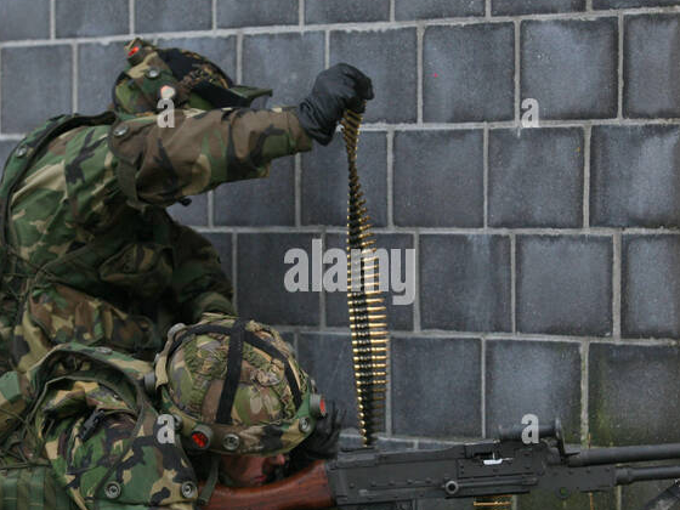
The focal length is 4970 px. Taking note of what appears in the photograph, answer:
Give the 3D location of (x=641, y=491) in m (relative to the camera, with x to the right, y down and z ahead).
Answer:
(0.99, 0.77, 16.24)

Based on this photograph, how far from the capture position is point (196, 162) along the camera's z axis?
625 inches

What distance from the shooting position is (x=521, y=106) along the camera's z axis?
16.7 meters

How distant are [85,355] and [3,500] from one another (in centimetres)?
55

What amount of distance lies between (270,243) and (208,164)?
7.10ft

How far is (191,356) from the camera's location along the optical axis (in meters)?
14.8

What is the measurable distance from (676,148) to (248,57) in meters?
2.63

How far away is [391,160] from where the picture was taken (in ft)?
56.9

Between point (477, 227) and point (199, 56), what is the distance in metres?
1.12

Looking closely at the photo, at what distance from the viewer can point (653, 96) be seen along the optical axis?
16086 millimetres

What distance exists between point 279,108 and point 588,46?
1069 mm

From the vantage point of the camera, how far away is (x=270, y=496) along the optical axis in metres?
15.3

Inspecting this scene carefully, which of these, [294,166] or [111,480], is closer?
[111,480]

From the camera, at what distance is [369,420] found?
16.4 metres

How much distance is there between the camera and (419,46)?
1718 cm

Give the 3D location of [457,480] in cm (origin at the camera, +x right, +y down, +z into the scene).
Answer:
(36, 69, 1516)

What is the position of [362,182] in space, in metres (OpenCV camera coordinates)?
(0.08, -0.25, 17.49)

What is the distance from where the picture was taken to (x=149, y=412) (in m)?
14.9

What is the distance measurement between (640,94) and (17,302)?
220cm

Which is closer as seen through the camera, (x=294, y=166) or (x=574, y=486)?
(x=574, y=486)
